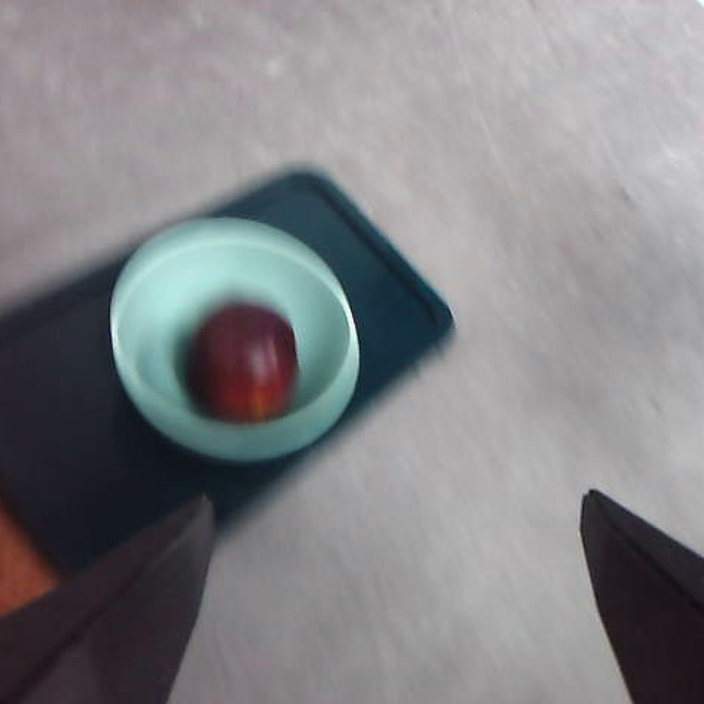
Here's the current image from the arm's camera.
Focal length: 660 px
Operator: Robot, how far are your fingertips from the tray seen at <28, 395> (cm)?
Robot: 29.3 centimeters.
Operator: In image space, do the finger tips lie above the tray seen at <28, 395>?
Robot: No.
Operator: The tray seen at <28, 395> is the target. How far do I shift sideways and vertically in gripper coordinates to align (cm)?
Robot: Left: 19.2 centimeters; down: 7.0 centimeters.
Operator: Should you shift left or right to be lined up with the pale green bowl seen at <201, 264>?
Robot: Left.
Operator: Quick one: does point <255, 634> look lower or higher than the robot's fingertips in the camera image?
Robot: Lower.
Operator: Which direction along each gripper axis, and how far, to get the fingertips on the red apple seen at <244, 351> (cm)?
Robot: Left: 8.0 centimeters; down: 4.6 centimeters; forward: 21.0 centimeters.
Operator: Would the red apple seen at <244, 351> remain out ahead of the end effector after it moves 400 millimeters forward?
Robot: No.
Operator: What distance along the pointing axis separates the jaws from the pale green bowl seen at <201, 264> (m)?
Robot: 0.260 meters.
